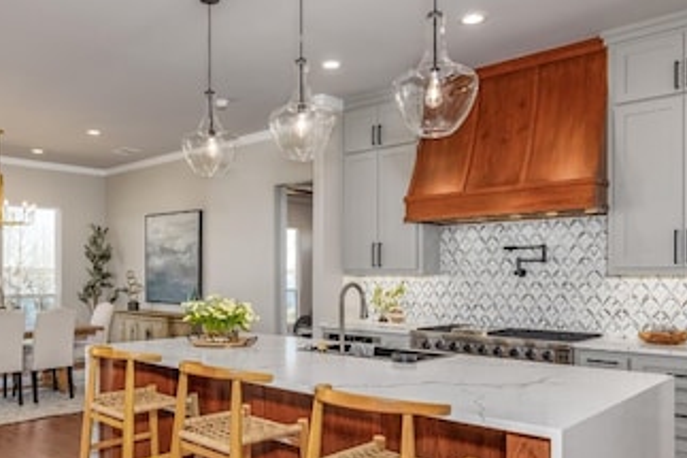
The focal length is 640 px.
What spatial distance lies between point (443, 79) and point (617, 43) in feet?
6.46

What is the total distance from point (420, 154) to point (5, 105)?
3702 millimetres

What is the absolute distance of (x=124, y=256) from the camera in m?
8.64

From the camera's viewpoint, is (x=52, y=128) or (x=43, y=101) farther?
(x=52, y=128)

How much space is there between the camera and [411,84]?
2982 mm

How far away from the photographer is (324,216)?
5.59 metres

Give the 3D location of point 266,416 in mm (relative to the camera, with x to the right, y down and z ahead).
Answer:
(-381, 914, 3010)

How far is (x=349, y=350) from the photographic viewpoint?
331cm

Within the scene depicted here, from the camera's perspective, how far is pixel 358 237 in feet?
18.3

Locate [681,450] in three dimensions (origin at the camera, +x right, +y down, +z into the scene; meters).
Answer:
(1.87, 1.25, 3.75)

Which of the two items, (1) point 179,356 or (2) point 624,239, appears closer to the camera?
(1) point 179,356

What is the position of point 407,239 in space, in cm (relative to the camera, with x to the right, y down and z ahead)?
(49, 10, 529)

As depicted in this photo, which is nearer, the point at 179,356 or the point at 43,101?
the point at 179,356

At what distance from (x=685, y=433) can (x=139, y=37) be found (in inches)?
158

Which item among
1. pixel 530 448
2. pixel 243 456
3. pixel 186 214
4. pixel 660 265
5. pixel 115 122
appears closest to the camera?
pixel 530 448

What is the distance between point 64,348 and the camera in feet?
19.9

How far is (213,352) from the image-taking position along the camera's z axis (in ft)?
10.7

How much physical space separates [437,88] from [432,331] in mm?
2282

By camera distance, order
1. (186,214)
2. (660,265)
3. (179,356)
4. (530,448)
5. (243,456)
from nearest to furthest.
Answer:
(530,448) < (243,456) < (179,356) < (660,265) < (186,214)

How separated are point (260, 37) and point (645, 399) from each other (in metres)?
3.04

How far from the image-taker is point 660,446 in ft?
8.29

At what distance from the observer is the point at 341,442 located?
2757 millimetres

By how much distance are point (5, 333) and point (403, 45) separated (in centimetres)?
425
